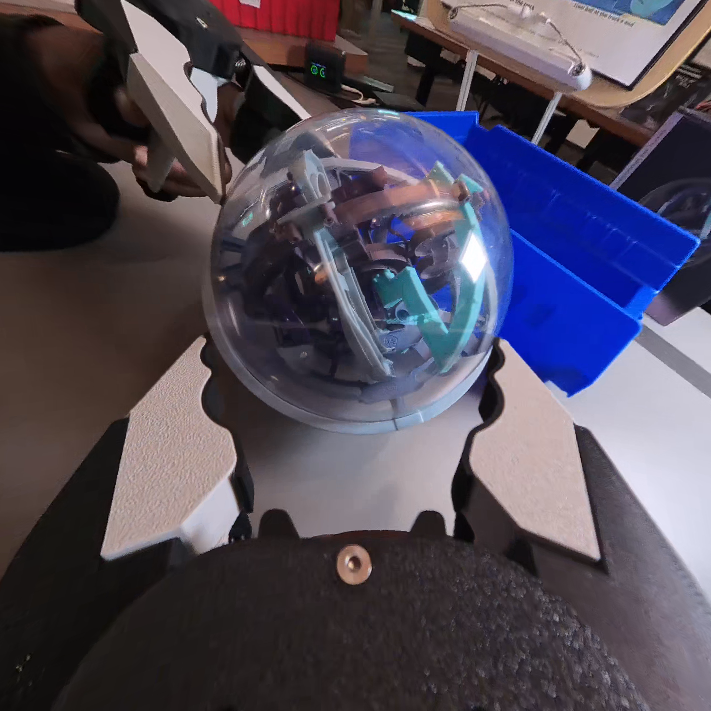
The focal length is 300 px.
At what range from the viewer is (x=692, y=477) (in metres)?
0.25

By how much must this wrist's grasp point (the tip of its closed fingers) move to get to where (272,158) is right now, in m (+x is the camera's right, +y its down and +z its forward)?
(-0.031, -0.059, -0.041)

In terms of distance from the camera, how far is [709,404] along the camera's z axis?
306 millimetres

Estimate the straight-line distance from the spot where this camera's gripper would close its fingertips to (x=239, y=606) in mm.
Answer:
121

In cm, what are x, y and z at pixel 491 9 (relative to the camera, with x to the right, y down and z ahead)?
(17.4, -44.1, 38.0)

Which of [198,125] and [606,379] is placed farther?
[606,379]

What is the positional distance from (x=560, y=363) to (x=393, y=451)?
143 millimetres

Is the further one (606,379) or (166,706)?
(606,379)

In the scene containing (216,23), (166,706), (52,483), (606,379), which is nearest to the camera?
(166,706)

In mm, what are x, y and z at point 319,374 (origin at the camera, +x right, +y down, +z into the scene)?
(-14, 7, 112)

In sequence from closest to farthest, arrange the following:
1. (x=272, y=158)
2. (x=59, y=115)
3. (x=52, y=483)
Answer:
(x=272, y=158), (x=52, y=483), (x=59, y=115)

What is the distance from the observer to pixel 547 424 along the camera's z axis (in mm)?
81

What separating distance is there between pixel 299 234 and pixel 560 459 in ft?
0.33

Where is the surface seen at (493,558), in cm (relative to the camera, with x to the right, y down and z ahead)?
(2.3, 3.4, 5.0)

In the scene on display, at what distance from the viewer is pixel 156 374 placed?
198mm

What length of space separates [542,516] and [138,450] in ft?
0.30

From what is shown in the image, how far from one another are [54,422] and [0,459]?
26 mm

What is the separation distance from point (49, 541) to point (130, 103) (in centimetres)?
22.8

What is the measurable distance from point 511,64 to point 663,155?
0.22 meters

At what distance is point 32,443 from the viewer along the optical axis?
162mm

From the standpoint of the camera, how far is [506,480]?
6.7 cm

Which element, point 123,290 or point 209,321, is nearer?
point 209,321

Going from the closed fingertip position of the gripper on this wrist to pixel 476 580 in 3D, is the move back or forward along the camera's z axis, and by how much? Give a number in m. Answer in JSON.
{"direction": "back", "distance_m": 0.105}

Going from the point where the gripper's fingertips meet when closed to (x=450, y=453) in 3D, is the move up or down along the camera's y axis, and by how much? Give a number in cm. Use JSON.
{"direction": "down", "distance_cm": 8.4}

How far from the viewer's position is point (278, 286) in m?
0.11

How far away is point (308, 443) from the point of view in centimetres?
19.4

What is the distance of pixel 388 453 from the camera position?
20.2cm
